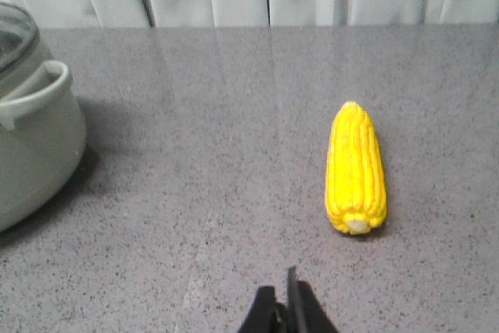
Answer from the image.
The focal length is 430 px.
Ranking the objects by how close they appear to the image's bottom edge, closest first, does the corn rank above the lid?
(a) yes
(b) no

a

Would you be wrong to say the corn is in neither the centre nor the left of the picture?
(a) no
(b) yes

a

Suppose the picture is reflected across a vertical line. Would the lid then sit to the left or right of the corn?
(a) left
(b) right

b

